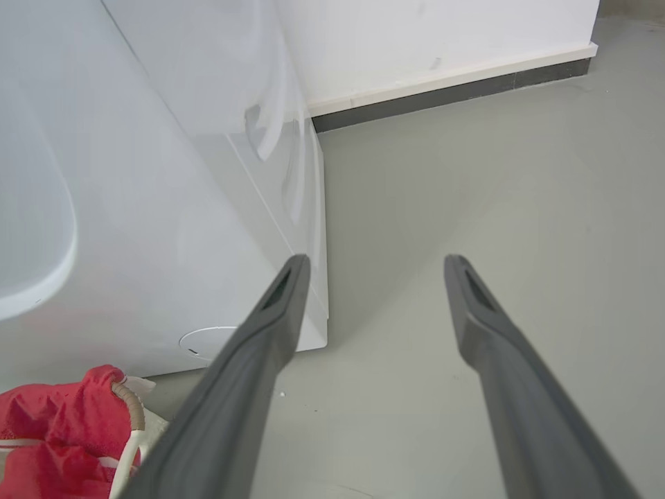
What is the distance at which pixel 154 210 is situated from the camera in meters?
0.266

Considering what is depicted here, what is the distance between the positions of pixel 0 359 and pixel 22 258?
0.702 feet

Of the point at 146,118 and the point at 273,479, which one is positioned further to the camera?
the point at 273,479

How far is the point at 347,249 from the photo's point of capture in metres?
0.611

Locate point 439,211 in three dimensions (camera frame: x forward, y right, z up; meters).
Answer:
(0.607, 0.194, 0.070)

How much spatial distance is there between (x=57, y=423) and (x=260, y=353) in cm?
46.4

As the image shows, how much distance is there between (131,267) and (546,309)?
0.486 m

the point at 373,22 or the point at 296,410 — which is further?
the point at 373,22

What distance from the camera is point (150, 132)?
0.710 ft

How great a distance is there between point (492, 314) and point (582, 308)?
457mm

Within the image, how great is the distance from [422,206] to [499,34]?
16.89 inches

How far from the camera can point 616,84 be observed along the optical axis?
69.4cm

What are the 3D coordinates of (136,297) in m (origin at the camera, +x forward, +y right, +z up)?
(0.354, -0.189, -0.047)

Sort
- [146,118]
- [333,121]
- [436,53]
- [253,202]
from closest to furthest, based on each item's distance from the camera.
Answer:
1. [146,118]
2. [253,202]
3. [436,53]
4. [333,121]

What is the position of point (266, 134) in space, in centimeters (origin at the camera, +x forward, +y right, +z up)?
(40.1, -7.5, 13.1)

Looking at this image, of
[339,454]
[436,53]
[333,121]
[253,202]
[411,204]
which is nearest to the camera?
[253,202]

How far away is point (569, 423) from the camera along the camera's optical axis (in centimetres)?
5.8

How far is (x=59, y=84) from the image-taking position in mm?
193

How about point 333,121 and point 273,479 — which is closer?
point 273,479

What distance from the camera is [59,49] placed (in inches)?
7.06

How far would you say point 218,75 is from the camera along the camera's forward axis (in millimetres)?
296

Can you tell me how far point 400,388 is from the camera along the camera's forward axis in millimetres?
439

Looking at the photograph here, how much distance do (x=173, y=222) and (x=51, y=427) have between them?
331 millimetres
